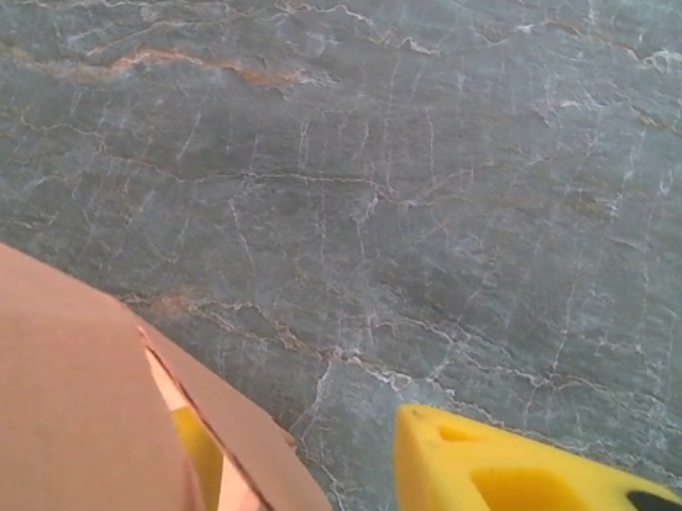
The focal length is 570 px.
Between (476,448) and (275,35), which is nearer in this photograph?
(476,448)

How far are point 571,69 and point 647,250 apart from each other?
7.6 cm

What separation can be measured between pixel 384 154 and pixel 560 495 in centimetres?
16.2

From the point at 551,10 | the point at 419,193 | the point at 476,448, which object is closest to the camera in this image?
the point at 476,448

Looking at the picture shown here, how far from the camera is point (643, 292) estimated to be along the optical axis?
19.6 centimetres

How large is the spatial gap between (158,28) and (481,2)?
14.1 centimetres

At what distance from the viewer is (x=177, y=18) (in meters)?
0.25

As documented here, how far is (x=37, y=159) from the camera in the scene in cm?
22.9

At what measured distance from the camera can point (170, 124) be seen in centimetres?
22.9

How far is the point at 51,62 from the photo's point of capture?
0.24 metres

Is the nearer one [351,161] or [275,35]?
[351,161]

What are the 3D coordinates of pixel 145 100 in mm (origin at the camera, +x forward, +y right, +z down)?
(234, -83, -66)

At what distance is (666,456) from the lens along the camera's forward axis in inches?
7.11

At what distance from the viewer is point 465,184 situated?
0.695 ft

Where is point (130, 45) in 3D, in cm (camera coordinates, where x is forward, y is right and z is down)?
(24.3, -9.4, -9.3)

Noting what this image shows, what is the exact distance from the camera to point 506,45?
0.23 m

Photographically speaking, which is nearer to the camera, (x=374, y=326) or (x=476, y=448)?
(x=476, y=448)

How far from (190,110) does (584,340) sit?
0.17m

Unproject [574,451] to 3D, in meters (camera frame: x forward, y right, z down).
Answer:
(0.183, 0.071, 0.060)

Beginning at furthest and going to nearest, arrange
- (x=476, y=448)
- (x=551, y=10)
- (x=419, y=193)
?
(x=551, y=10) → (x=419, y=193) → (x=476, y=448)

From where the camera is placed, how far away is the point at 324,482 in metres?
0.18

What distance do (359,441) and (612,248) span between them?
108 mm

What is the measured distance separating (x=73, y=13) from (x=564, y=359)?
0.25m
